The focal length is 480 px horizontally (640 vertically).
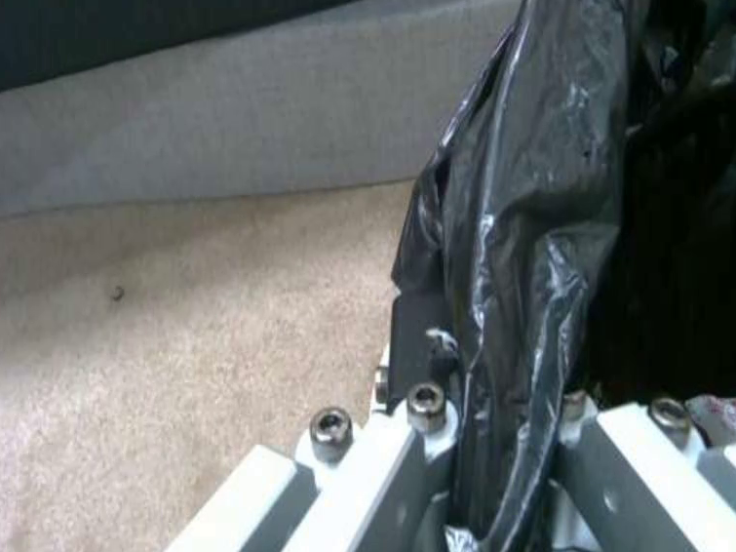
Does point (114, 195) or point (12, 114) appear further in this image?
point (114, 195)

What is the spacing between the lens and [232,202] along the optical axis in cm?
64.4

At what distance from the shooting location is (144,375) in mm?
522

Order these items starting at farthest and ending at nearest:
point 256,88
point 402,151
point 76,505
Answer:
point 402,151 > point 256,88 > point 76,505

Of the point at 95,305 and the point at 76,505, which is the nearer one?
the point at 76,505

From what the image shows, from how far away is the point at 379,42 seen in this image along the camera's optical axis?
1.631 ft

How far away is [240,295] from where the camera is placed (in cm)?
56.1

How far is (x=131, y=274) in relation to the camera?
0.598m

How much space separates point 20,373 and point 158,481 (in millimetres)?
210

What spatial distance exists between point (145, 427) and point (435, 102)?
404 millimetres

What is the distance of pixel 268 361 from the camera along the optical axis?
1.677 ft

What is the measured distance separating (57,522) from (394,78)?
460 mm

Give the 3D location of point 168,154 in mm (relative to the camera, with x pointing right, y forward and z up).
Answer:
(-241, 594, 110)

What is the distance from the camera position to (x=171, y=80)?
52.1cm

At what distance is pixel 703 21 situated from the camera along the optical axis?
0.160 meters

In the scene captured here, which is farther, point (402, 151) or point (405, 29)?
point (402, 151)

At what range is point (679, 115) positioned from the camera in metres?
0.173

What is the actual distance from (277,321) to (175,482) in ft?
0.507

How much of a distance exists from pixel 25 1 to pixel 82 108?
134 millimetres

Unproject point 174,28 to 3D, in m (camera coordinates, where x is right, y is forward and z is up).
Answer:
(-0.186, 0.468, 0.178)

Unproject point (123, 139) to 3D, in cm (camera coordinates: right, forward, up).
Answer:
(-28.9, 58.3, 12.1)

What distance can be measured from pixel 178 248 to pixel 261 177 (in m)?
0.123

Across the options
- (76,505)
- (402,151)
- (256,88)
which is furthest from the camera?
(402,151)
